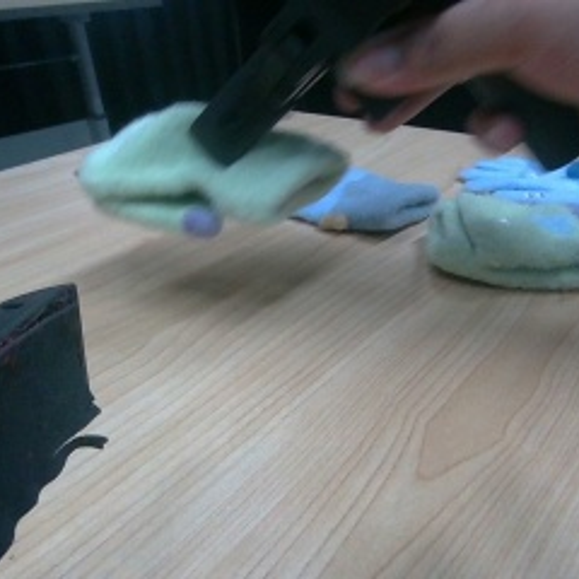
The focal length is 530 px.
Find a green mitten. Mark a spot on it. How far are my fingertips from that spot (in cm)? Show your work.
Where the fingertips would meet: pixel (334, 324), depth ≈ 11.4 cm
Green mitten: pixel (153, 179), depth ≈ 22.5 cm
Ahead = object depth - fingertip depth = 22.5 - 11.4 = 11.1 cm
Right of the fingertips ≈ -6.8 cm
Down from the fingertips ≈ -5.5 cm
Distance = sqrt(ahead^2 + right^2 + down^2) = sqrt(11.1^2 + (-6.8)^2 + (-5.5)^2) = 14.1 cm
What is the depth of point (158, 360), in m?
0.219
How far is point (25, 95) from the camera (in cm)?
164.5
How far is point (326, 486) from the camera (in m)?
0.160
